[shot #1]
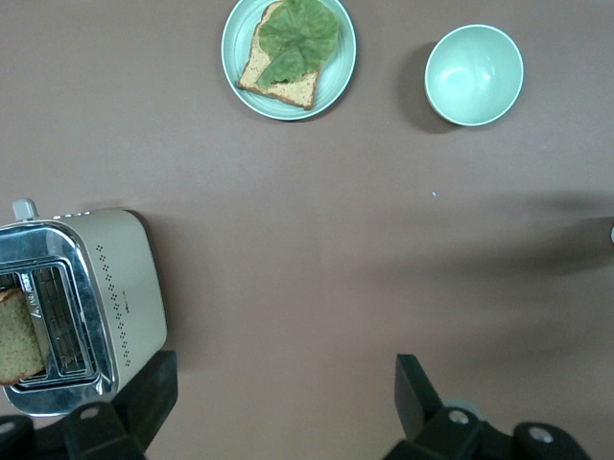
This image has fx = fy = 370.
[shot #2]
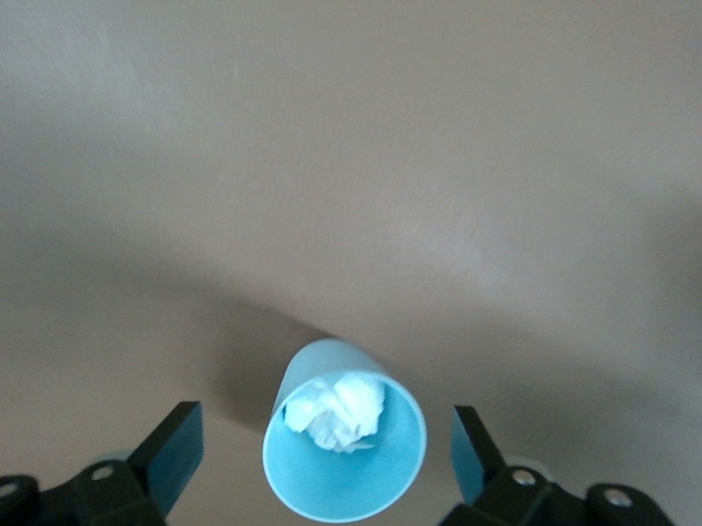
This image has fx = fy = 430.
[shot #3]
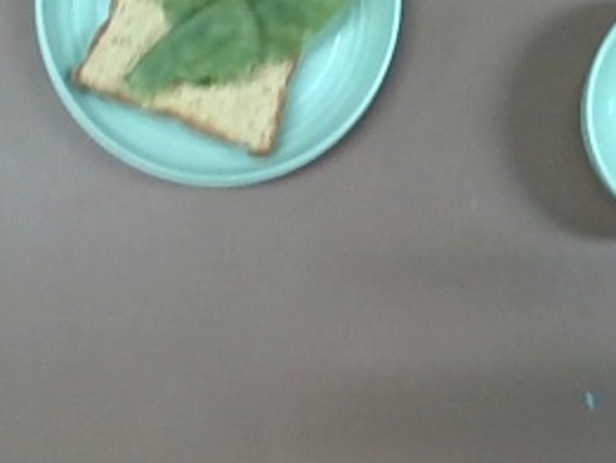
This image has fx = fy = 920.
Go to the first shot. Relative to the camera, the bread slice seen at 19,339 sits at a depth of 452 millimetres.
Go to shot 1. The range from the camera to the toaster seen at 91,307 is 448 millimetres.
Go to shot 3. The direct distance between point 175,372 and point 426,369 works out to 146 millimetres.
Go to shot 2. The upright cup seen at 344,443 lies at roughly 239 millimetres from the camera.
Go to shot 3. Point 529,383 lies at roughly 540 millimetres from the camera.
